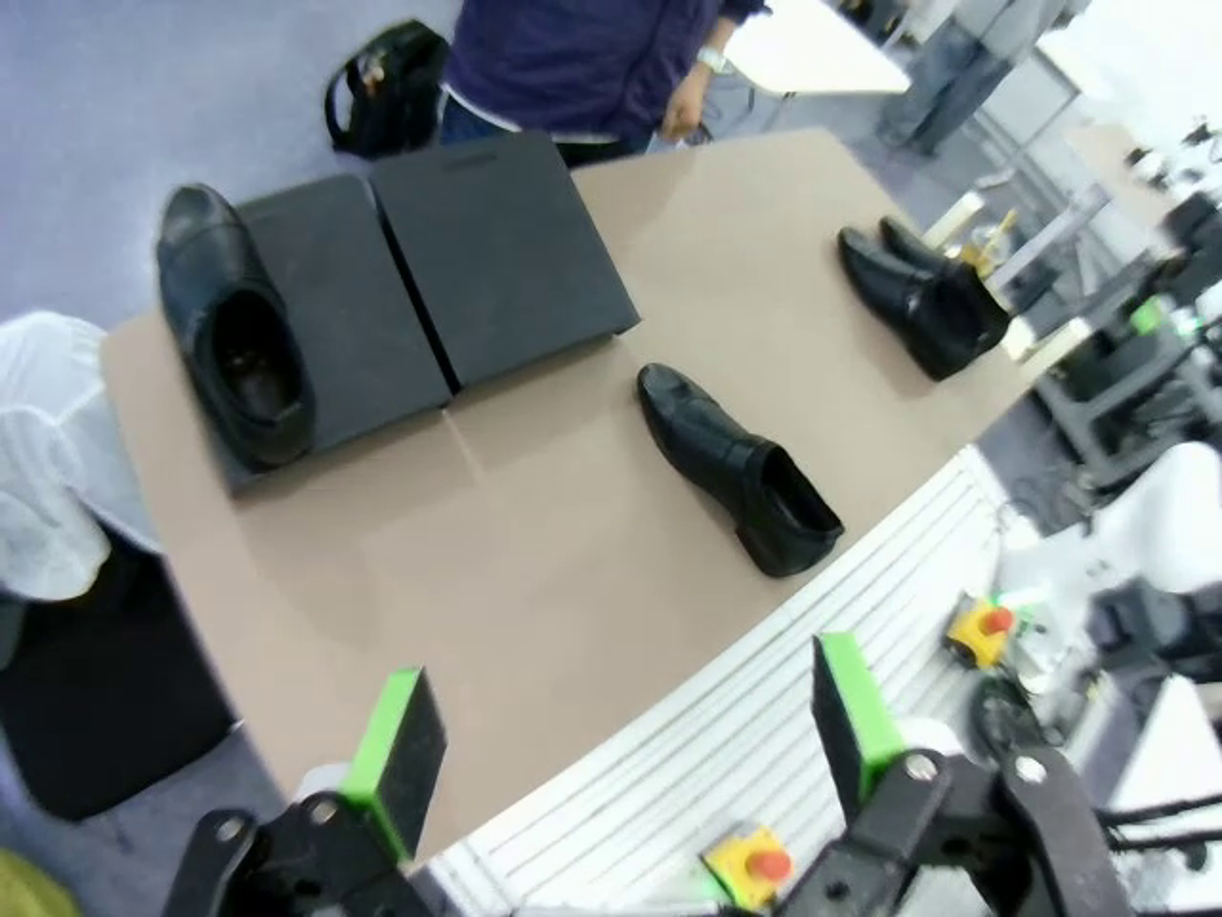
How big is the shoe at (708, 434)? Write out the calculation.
Actual size ≈ 27.1 cm
Opposite edges: (649, 365), (817, 561)
Apparent size = √((817 - 649)² + (561 - 365)²) = 258 px
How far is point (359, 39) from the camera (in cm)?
218.3
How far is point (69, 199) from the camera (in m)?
1.528
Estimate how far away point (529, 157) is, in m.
0.689
